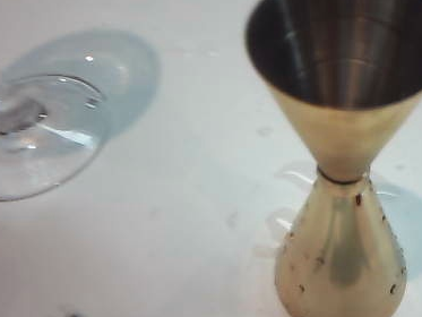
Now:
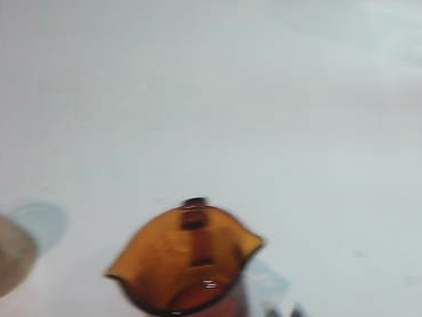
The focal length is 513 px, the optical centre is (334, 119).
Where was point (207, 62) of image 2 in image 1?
out of view
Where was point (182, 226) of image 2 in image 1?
out of view
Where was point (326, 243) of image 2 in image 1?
out of view
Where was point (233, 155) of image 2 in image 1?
out of view
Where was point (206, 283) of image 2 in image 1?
out of view
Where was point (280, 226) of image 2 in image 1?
out of view
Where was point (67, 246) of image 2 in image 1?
out of view
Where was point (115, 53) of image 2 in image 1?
out of view
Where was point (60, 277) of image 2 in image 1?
out of view
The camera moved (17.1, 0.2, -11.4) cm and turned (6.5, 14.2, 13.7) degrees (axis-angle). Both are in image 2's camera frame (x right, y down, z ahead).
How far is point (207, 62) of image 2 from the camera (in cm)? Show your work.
In image 1: out of view, so can't triangulate
Estimated depth ≈ 45.2 cm
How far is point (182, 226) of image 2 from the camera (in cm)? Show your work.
In image 1: out of view, so can't triangulate
Estimated depth ≈ 26.6 cm
